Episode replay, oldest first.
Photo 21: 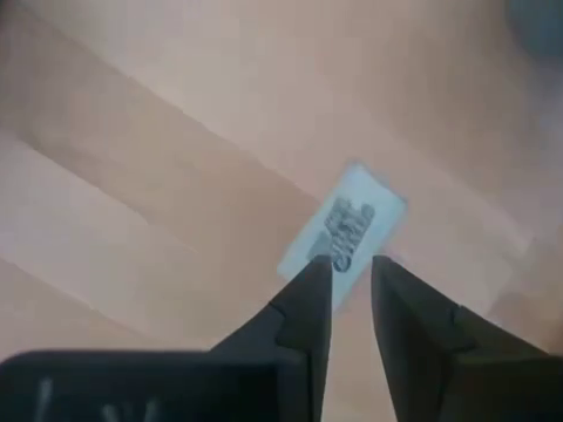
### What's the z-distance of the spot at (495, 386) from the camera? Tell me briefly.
Roughly 0.043 metres from the viewpoint.

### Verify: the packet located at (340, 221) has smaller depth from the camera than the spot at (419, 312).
no

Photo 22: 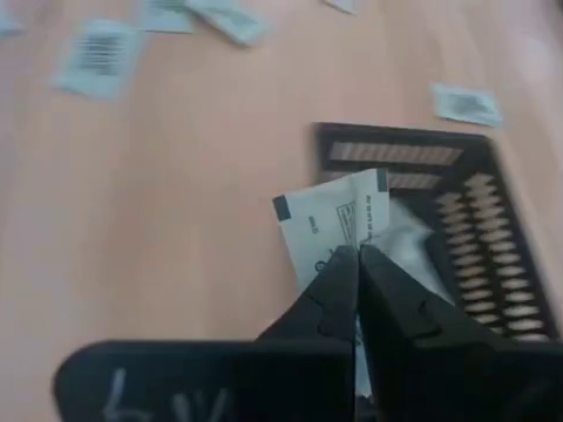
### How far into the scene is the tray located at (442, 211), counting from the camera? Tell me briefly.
The depth is 0.240 metres.

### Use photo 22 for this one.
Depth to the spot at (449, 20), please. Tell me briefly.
Estimated at 0.344 metres.

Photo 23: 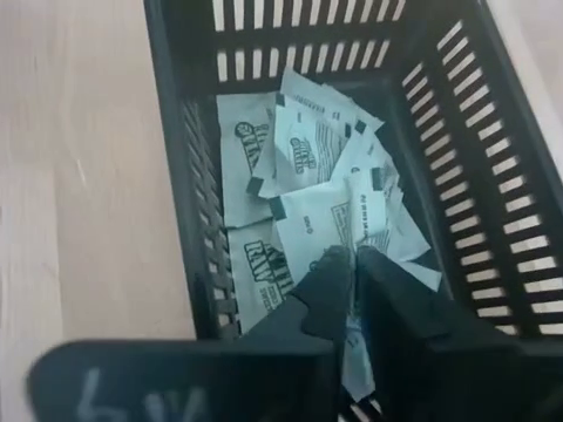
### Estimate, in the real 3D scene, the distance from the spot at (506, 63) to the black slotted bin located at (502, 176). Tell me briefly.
They're about 0.038 metres apart.

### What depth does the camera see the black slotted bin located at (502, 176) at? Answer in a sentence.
The black slotted bin located at (502, 176) sits about 0.125 metres away.

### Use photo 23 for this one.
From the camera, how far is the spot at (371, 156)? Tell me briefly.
About 0.133 metres from the camera.

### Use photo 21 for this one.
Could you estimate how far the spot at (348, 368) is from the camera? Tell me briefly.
Maybe 0.185 metres.

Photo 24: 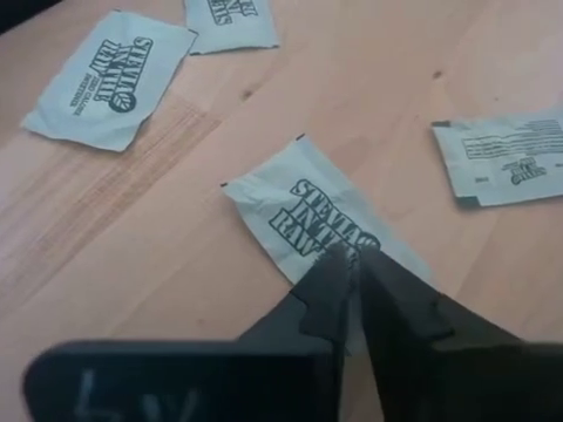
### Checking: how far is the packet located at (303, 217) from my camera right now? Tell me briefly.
Looks like 0.088 metres.

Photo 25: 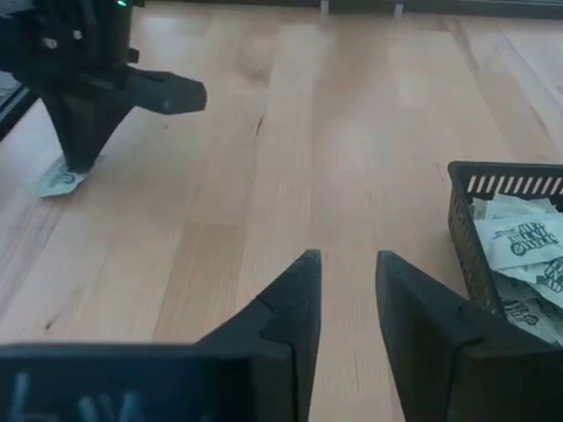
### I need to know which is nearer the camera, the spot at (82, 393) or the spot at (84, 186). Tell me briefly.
The closer one is the spot at (82, 393).

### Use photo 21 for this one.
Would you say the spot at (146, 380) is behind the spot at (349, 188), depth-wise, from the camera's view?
no

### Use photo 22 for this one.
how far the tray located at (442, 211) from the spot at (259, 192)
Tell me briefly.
Close to 0.119 metres.

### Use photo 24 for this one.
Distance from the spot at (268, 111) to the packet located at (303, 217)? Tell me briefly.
Roughly 0.029 metres.

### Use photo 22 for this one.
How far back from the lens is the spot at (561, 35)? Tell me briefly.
It's about 0.380 metres away.

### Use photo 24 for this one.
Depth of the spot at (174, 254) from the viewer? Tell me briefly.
0.081 metres from the camera.

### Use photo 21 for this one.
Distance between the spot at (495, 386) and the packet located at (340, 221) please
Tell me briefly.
Looks like 0.137 metres.

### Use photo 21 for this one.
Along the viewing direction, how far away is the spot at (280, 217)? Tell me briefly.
Maybe 0.176 metres.

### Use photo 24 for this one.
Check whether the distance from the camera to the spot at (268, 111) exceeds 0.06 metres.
yes

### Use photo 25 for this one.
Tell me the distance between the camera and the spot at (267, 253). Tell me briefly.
0.274 metres or so.

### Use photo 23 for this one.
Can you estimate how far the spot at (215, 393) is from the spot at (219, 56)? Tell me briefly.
About 0.134 metres apart.

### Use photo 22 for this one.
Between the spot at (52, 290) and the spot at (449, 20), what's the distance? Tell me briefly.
~0.379 metres

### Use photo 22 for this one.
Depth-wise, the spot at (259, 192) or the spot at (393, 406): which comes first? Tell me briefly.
The spot at (393, 406) is closer.

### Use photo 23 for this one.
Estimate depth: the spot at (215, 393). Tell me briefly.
Around 0.035 metres.

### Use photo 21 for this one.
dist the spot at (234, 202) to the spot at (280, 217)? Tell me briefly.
About 0.021 metres, straight-line.

